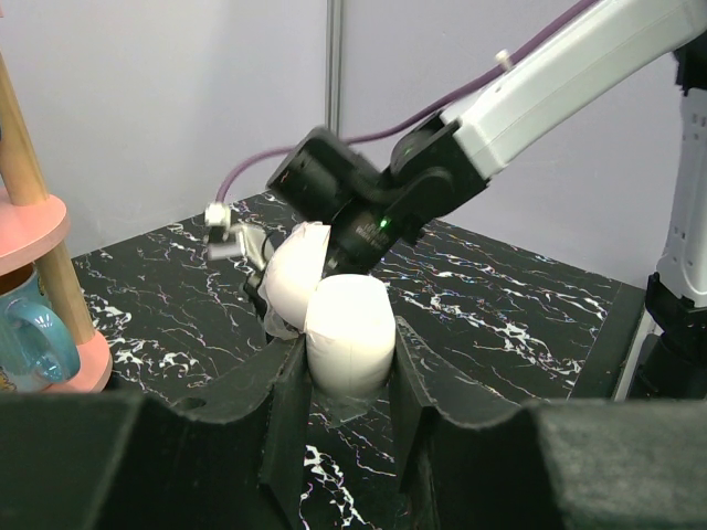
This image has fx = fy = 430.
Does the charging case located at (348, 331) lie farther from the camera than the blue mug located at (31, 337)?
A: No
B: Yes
A
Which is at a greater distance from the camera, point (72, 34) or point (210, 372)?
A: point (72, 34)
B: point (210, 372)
A
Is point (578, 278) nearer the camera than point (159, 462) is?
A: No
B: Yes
A
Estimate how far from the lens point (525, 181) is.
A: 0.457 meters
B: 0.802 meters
B
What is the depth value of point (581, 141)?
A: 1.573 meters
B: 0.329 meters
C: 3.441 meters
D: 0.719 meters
D
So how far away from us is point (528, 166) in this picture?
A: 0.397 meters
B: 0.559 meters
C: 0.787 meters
C
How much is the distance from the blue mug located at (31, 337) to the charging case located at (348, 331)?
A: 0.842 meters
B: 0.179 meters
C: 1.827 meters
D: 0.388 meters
D
